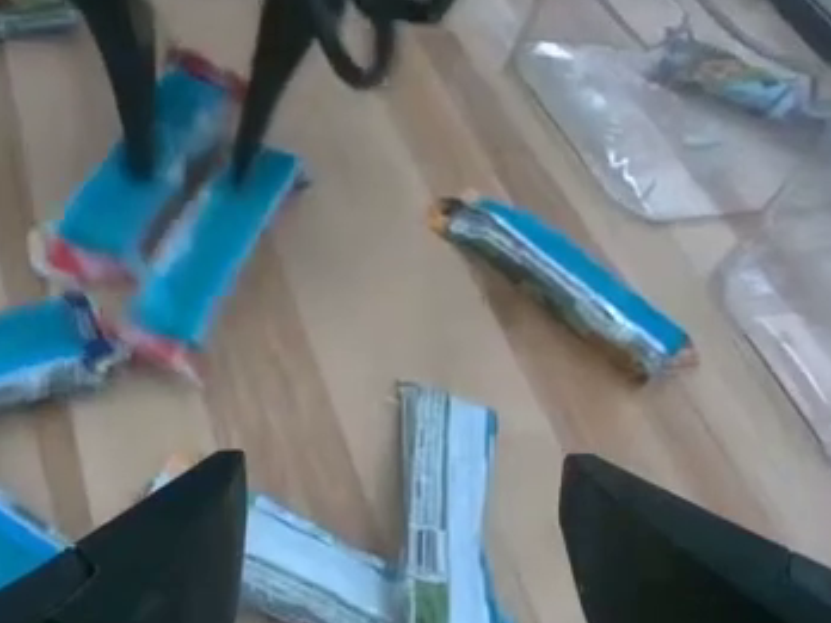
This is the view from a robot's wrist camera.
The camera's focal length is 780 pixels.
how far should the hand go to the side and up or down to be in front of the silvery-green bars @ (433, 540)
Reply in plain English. Shift 19 millimetres right and 81 millimetres down.
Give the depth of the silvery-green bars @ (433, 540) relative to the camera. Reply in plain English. Maybe 235 millimetres.
